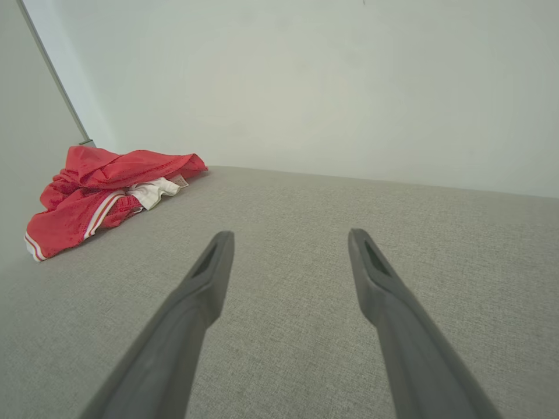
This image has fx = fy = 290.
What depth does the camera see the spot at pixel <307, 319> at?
9 in.
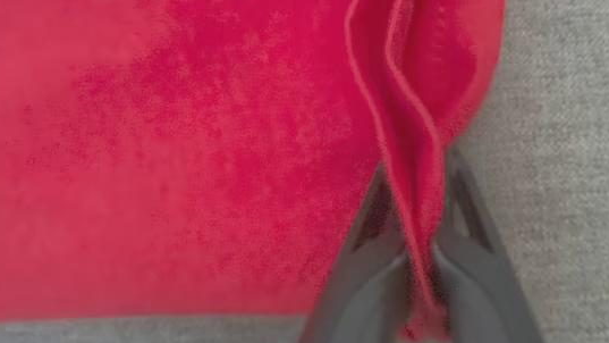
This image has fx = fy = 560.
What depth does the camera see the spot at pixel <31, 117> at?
5 in.
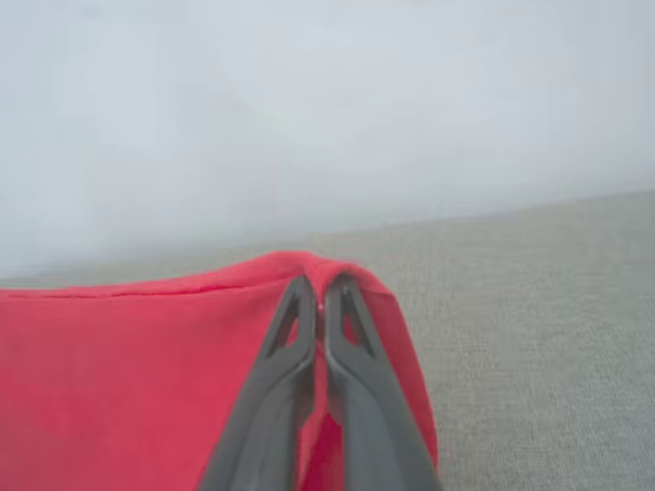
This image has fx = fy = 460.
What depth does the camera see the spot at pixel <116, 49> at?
21 in.
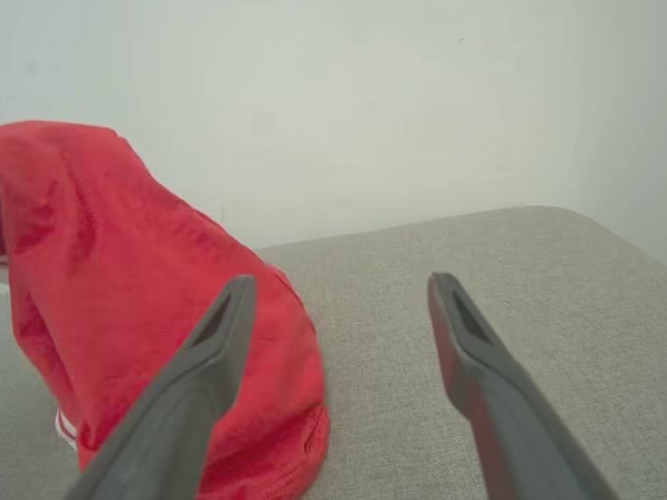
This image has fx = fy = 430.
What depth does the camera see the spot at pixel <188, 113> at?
24 in.
